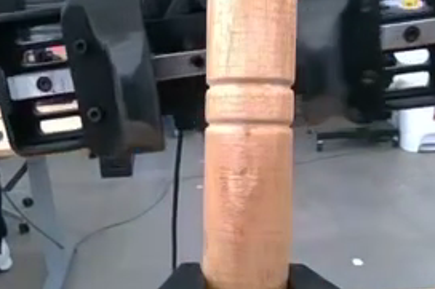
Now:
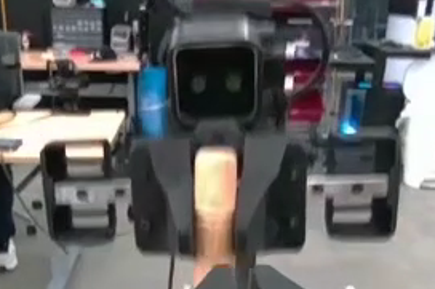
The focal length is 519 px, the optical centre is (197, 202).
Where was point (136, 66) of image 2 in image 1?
hidden
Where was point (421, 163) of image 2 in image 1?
[418, 127]
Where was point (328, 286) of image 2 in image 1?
[334, 260]
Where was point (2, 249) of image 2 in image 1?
out of view
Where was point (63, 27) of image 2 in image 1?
hidden
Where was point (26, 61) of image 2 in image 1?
hidden
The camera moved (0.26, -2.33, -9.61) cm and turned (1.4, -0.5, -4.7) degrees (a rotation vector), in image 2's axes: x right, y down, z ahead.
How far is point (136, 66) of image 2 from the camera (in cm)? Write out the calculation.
In image 1: hidden, so can't triangulate
Depth ≈ 418.1 cm
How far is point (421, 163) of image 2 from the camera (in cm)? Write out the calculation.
In image 1: (418, 127)
Lens distortion: small
Corrected for the turn = (418, 127) rotated by (-1.4, 0.5, 4.7) degrees = (428, 158)
Disparity in x = 428 − 421 = 7 px, too small to triangulate
Depth ≈ 367.2 cm
